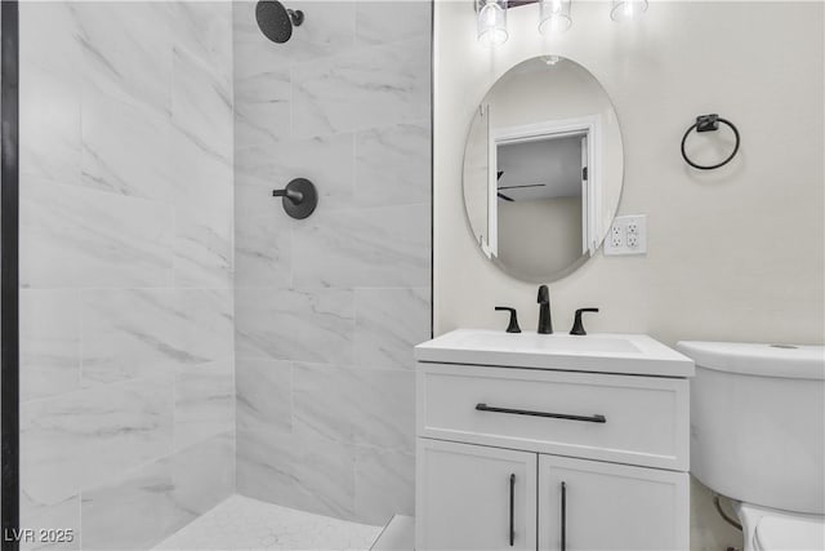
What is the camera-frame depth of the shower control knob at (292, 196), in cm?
162.1
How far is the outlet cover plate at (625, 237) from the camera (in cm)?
130.5
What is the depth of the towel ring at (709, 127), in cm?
121.5
